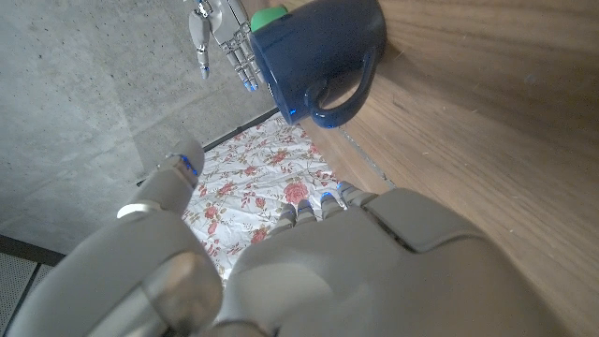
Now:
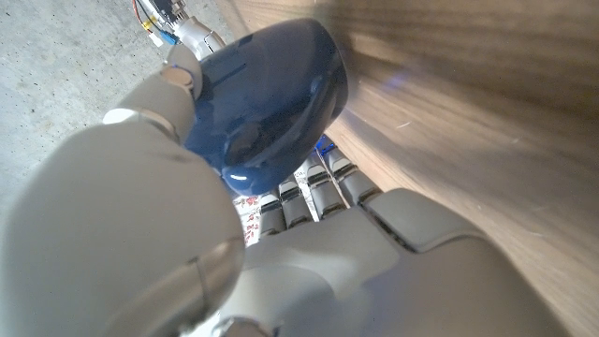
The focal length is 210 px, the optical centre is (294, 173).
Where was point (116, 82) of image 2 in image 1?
[126, 40]
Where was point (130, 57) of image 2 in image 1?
[143, 17]
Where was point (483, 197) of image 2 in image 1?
[448, 99]
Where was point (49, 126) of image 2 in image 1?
[54, 75]
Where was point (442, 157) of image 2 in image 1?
[424, 75]
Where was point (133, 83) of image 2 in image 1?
[143, 44]
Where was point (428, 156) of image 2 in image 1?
[415, 79]
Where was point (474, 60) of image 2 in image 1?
out of view
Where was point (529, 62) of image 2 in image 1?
out of view
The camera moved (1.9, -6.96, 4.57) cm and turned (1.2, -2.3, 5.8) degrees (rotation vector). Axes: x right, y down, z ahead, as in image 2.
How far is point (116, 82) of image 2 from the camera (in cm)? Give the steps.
In image 1: (126, 40)
Lens distortion: small, but non-square pixels can throw off triangulation
Estimated depth: about 77.5 cm
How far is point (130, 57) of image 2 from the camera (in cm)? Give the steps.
In image 1: (143, 17)
Lens distortion: small, but non-square pixels can throw off triangulation
Estimated depth: about 75.1 cm
